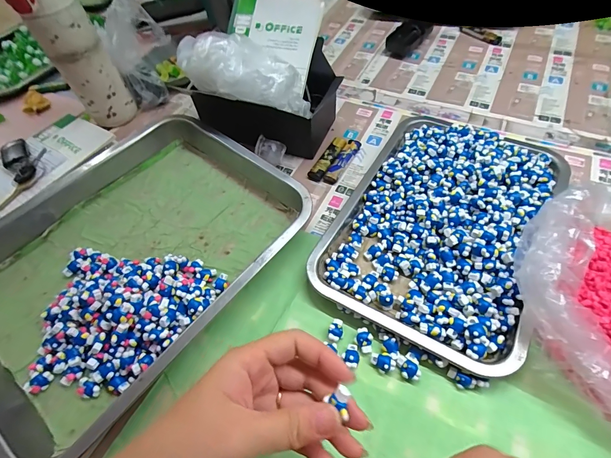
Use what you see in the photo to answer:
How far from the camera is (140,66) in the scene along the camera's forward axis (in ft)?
1.702

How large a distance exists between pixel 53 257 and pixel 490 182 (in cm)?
50.7

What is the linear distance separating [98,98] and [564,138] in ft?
2.143

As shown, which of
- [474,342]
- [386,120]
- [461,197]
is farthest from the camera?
[386,120]

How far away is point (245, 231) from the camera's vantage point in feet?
1.339

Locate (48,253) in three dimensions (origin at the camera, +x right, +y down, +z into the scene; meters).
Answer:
(-0.306, 0.029, 0.401)

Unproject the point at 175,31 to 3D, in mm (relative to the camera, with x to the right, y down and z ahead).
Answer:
(-263, -400, 681)

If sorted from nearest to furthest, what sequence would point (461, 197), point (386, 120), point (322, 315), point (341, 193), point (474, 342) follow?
point (474, 342)
point (322, 315)
point (461, 197)
point (341, 193)
point (386, 120)

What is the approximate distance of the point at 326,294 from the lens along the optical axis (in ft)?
1.102

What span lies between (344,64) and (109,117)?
0.397 m

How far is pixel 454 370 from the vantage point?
0.293 m

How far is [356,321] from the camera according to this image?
1.077ft

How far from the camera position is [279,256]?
0.381 metres

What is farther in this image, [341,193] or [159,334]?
[341,193]

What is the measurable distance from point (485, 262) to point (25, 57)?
2.767 feet

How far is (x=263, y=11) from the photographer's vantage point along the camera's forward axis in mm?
485

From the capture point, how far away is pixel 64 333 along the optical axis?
320mm

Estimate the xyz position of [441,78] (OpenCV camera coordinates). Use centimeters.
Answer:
(22.7, -25.1, 56.3)

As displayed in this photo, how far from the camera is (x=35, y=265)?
1.296ft

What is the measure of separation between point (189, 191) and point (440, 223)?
31.0 centimetres

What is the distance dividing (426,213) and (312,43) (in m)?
0.285

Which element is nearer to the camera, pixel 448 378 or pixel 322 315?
pixel 448 378

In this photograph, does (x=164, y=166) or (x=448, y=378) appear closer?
(x=448, y=378)
